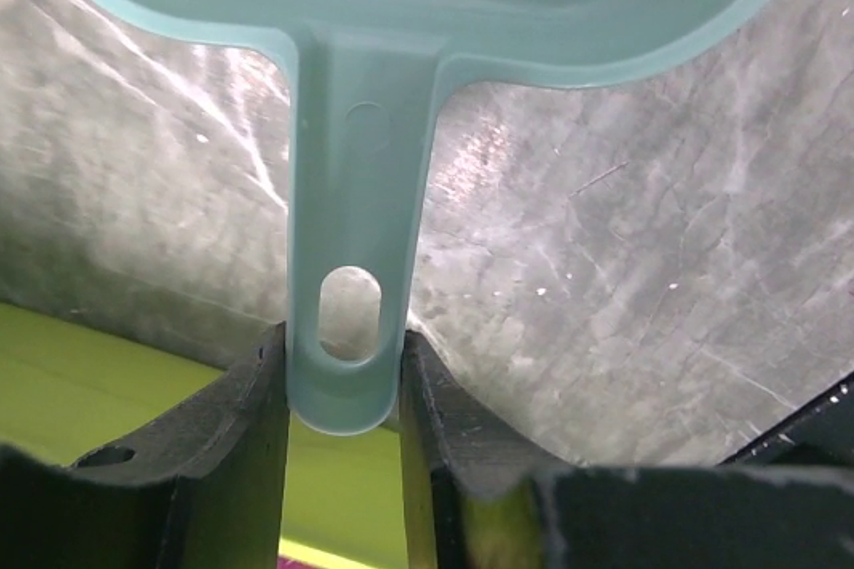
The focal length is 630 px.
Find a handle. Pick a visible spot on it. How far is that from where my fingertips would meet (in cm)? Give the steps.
Where the fingertips would meet: at (351, 344), depth ≈ 14.9 cm
Handle: at (366, 106), depth ≈ 10.9 cm
Forward = object depth - fingertip depth = 10.9 - 14.9 = -4.0 cm
Right of the fingertips ≈ 0.4 cm
Down from the fingertips ≈ -4.6 cm
Distance = √(forward² + right² + down²) = √((-4.0)² + 0.4² + (-4.6)²) = 6.1 cm
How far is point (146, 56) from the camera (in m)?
0.187
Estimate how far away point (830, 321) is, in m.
0.216
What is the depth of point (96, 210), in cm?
22.1
